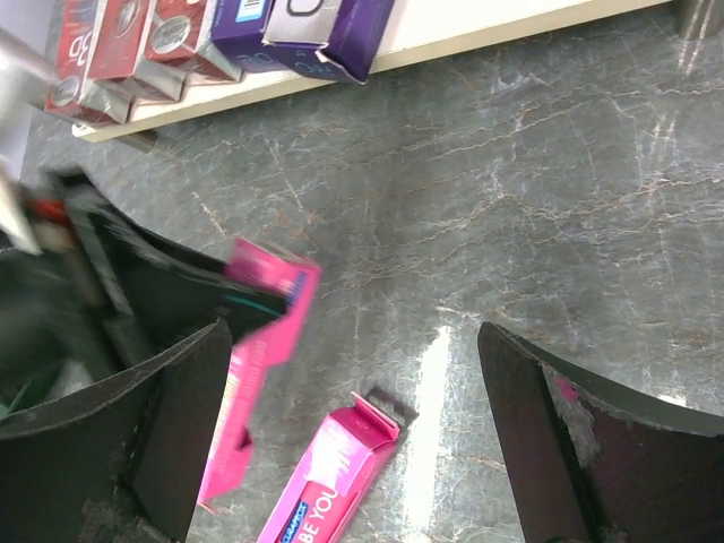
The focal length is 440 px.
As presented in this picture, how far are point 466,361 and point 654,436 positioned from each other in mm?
214

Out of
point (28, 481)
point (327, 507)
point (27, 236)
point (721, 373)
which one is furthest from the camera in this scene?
point (327, 507)

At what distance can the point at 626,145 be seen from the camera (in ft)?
0.806

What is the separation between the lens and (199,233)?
15.81 inches

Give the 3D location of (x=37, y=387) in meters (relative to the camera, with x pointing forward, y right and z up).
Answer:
(0.461, -0.340, -0.121)

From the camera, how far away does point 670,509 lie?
6.0 cm

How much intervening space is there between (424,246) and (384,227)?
34mm

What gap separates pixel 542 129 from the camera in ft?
0.882

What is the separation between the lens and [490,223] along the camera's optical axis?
277 mm

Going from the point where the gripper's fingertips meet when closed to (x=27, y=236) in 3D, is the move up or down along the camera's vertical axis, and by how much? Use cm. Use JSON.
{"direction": "up", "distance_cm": 3.4}

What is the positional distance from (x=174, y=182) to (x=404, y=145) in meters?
0.241

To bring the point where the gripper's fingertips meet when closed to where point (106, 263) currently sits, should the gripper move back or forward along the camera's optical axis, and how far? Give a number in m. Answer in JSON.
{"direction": "forward", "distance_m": 0.027}

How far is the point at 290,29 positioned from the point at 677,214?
227 mm

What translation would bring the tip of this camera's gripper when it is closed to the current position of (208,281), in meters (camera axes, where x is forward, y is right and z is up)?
(0.066, -0.072, 0.017)

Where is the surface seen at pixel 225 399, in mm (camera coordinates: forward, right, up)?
(256, -78, -74)

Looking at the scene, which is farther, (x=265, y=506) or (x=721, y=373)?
(x=265, y=506)

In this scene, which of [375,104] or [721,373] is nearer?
[721,373]

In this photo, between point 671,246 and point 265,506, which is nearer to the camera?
point 671,246

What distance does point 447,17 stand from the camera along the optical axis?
0.775 ft

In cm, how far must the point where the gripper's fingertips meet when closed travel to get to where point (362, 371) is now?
16.3

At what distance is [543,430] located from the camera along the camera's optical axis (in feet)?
0.324

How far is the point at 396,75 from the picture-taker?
32.4cm

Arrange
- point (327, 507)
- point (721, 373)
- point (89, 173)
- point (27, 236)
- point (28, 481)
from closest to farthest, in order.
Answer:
point (28, 481) → point (27, 236) → point (721, 373) → point (327, 507) → point (89, 173)

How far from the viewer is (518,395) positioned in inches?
4.47

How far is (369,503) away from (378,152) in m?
0.243

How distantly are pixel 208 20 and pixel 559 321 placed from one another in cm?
27.9

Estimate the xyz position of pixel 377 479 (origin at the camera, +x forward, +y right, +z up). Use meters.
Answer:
(0.289, 0.011, -0.136)
